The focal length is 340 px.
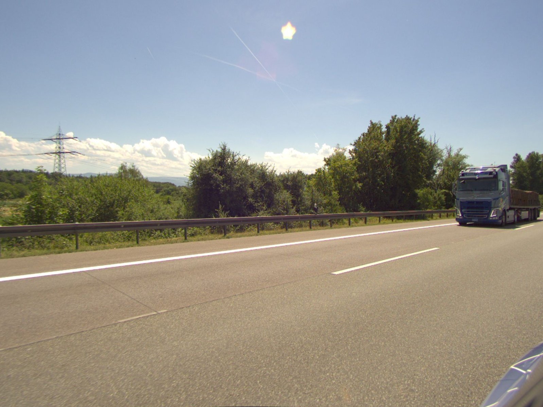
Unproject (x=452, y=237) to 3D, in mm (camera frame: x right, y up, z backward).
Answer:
(7268, -1311, -14069)

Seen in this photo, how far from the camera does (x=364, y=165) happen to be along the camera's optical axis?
3431 cm

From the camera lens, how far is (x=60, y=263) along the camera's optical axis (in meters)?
7.64

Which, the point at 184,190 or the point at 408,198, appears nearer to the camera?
the point at 184,190

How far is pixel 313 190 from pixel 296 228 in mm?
7173

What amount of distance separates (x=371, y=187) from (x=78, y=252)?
26.9 m

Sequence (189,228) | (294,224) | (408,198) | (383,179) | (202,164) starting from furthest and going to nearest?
(408,198) > (383,179) > (294,224) > (202,164) > (189,228)

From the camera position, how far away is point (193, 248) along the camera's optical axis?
10214 millimetres

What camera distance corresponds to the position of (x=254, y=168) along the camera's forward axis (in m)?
21.2

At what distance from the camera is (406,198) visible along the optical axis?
111 feet

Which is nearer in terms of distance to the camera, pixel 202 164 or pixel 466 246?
pixel 466 246

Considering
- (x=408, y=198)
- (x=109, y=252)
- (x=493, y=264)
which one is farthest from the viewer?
(x=408, y=198)

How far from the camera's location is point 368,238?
13581 mm

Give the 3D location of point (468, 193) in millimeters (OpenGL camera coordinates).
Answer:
(12688, 653, -22566)

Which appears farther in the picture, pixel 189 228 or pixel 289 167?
pixel 289 167

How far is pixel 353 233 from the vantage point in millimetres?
15323

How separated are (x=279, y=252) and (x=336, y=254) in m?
1.57

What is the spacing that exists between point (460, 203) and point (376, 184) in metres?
9.35

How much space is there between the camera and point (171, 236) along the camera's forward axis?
1346 cm

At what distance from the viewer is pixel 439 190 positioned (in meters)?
47.1

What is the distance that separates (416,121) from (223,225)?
2377 cm

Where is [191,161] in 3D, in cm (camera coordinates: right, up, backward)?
(-438, 221, -1822)

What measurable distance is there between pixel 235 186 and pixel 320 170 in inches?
429
